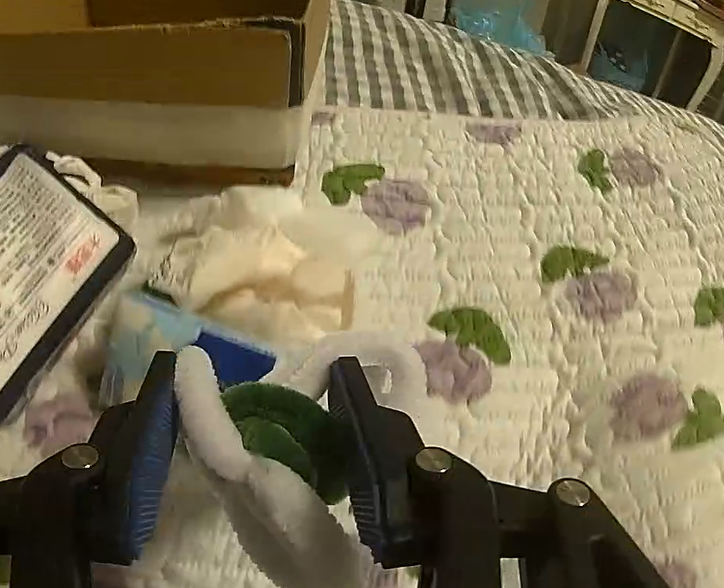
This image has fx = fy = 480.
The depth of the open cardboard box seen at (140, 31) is 183 millimeters.
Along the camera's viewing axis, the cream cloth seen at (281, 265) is 214 millimeters out.
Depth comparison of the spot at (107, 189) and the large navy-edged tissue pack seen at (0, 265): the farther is the spot at (107, 189).
